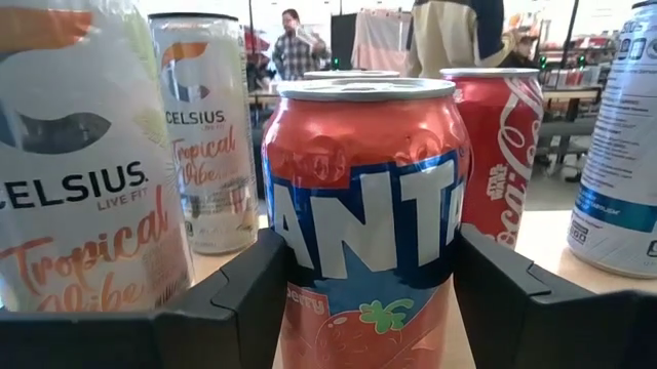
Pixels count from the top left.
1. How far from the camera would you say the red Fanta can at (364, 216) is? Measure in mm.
83
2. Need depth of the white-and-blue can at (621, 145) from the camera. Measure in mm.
190
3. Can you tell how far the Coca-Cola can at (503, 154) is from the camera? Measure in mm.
183
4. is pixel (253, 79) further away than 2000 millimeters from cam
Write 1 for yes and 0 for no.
1
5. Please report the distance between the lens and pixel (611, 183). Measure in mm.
197
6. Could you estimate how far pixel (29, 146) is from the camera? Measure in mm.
83
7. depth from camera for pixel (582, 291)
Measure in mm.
63
